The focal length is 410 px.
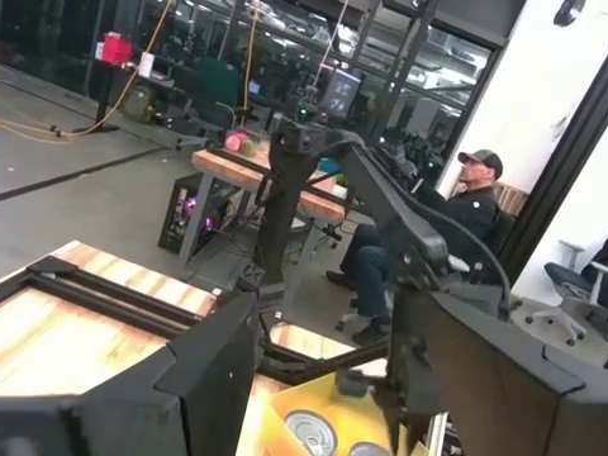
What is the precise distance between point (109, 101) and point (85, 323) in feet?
15.07

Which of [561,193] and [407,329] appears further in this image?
[561,193]

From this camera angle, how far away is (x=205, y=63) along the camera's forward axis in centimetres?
442.0

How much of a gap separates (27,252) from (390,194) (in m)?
2.37

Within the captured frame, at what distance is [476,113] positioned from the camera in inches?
175.72

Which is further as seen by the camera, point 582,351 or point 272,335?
point 582,351

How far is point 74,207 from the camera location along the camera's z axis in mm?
2886

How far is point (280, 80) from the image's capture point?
14.433 ft

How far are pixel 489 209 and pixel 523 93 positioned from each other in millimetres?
2808

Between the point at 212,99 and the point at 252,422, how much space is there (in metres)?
4.29

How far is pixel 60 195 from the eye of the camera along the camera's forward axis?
2.97 m

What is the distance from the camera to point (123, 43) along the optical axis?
4.10 meters

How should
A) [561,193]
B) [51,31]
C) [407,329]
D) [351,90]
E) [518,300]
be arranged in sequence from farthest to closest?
[51,31] > [518,300] > [351,90] > [561,193] > [407,329]

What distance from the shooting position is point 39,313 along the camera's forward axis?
0.68 meters

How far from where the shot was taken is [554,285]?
4034mm

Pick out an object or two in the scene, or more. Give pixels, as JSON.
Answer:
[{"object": "seated person", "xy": [460, 215]}]

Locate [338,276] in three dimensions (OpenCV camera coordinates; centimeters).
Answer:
(26.1, 36.5, 307.1)

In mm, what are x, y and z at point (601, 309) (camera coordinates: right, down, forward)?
(2666, 733, 3597)
